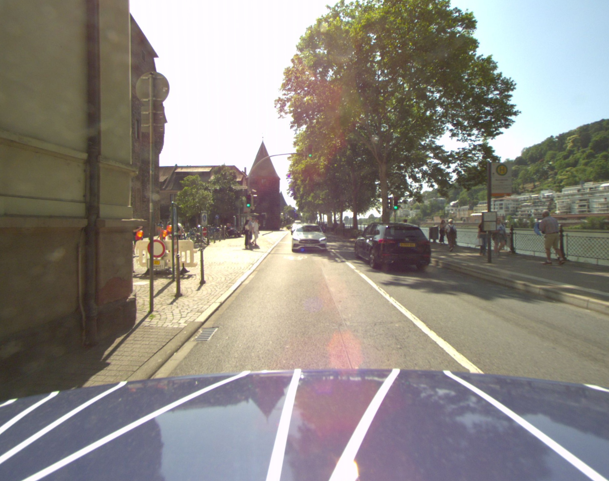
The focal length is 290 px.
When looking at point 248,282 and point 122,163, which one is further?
point 248,282

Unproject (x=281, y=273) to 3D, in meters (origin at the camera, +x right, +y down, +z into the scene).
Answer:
(-0.73, 1.03, 9.36)

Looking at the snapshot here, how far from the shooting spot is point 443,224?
749 inches

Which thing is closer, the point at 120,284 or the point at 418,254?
the point at 120,284

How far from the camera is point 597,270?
31.9 ft

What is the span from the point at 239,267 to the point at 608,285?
10600mm

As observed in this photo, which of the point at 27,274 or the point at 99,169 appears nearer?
the point at 27,274

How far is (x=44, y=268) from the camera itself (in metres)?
3.10

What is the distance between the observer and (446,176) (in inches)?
867

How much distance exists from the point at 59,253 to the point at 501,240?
14.5 m

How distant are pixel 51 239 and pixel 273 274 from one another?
6.66 m

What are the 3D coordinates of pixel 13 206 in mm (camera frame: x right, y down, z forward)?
(-2880, -337, 2802)

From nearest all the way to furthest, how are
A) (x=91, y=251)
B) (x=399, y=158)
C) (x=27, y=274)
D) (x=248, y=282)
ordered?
(x=27, y=274), (x=91, y=251), (x=248, y=282), (x=399, y=158)

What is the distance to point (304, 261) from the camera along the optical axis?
40.3 ft

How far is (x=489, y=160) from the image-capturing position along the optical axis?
19695 mm

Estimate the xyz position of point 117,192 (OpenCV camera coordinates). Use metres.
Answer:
(-2.63, -0.68, 4.00)

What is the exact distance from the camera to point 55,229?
320 cm

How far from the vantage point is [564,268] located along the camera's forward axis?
943 centimetres

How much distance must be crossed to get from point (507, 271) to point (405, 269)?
13.2 ft

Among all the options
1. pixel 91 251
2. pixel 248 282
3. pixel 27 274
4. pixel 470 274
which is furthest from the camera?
pixel 470 274

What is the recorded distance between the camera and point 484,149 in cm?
1993

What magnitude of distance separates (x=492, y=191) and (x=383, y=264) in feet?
16.2

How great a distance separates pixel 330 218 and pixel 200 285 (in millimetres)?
56031
